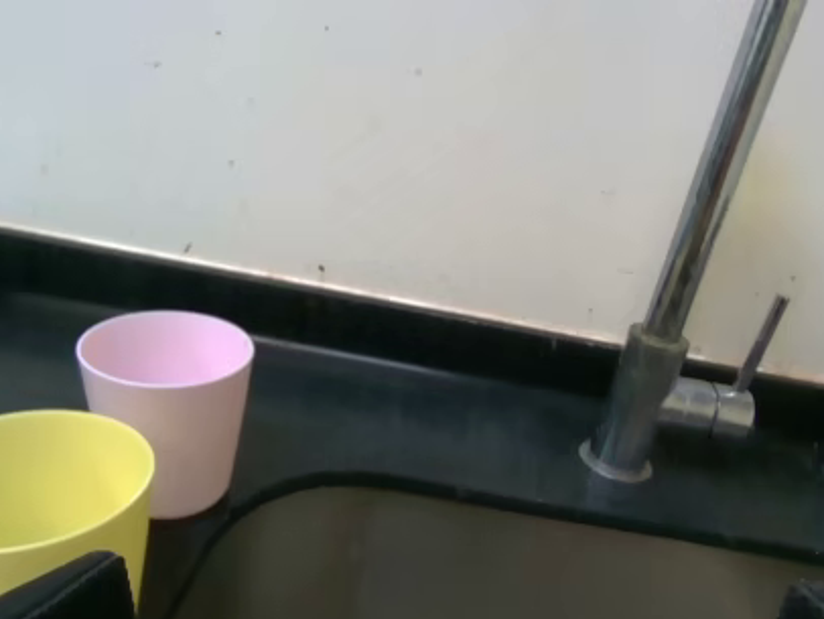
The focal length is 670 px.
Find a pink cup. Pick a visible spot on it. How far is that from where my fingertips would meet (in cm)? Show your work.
Where the fingertips would meet: pixel (453, 576), depth: about 9.9 cm
Pink cup: pixel (163, 358), depth: about 33.3 cm
Forward = object depth - fingertip depth = 33.3 - 9.9 = 23.4 cm
Right of the fingertips: about -14.5 cm
Down from the fingertips: about -3.7 cm
Total distance = sqrt(forward^2 + right^2 + down^2) = sqrt(23.4^2 + (-14.5)^2 + (-3.7)^2) = 27.8 cm
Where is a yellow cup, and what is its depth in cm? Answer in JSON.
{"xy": [15, 494], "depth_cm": 25.4}
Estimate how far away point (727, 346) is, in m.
0.524
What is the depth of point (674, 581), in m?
0.409
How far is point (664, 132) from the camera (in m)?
0.456
